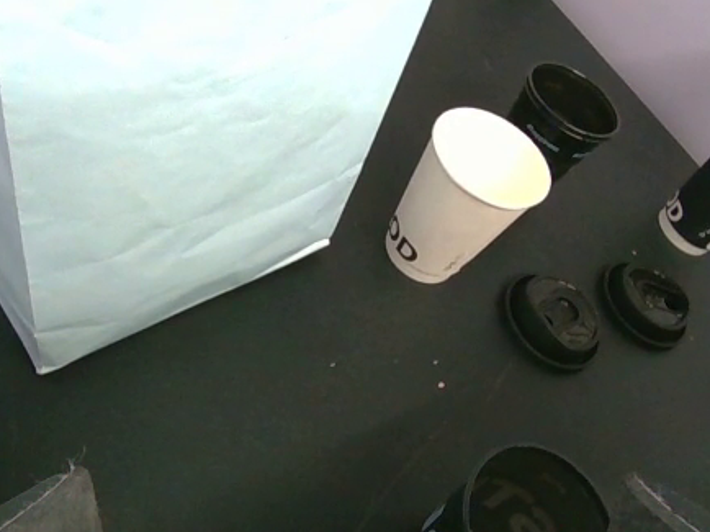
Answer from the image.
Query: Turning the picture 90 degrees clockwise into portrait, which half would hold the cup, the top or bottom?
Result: Bottom.
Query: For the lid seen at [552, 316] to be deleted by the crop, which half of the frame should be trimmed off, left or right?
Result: Right.
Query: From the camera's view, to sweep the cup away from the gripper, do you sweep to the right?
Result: Yes.
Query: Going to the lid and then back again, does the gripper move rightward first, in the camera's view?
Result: Yes.
